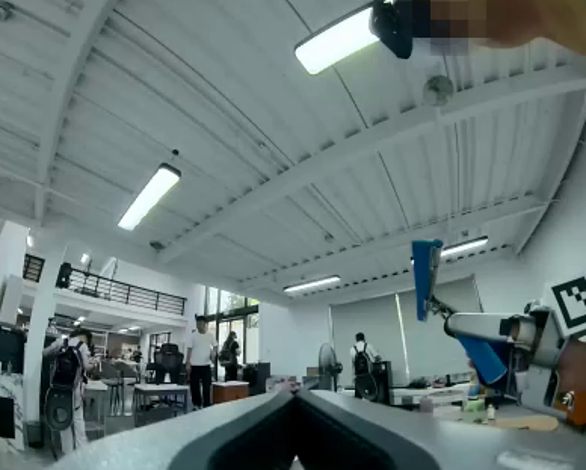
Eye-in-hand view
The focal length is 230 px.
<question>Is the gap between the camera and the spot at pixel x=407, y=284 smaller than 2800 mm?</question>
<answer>No.</answer>
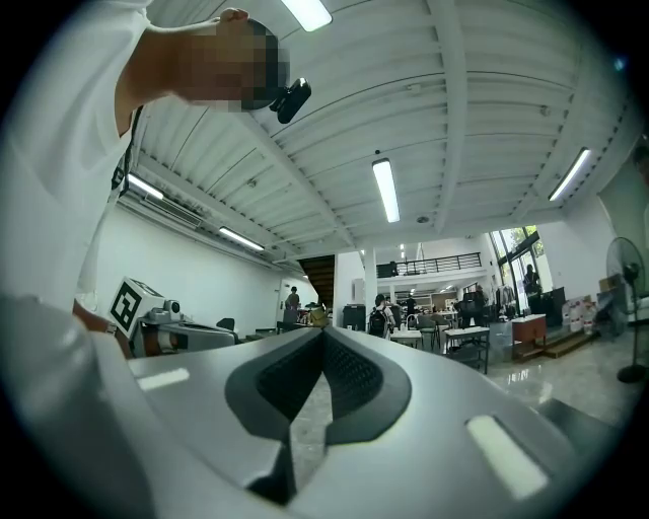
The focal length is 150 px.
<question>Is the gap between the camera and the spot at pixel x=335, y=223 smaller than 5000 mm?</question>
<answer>Yes.</answer>
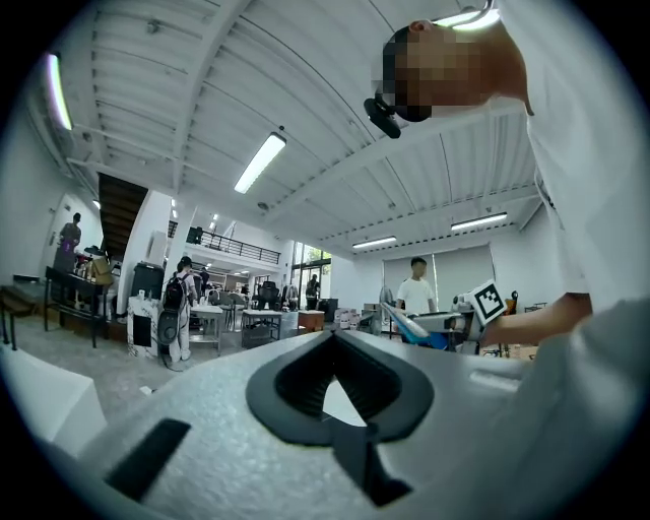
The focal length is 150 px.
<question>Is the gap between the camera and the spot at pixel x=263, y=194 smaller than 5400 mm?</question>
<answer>Yes.</answer>
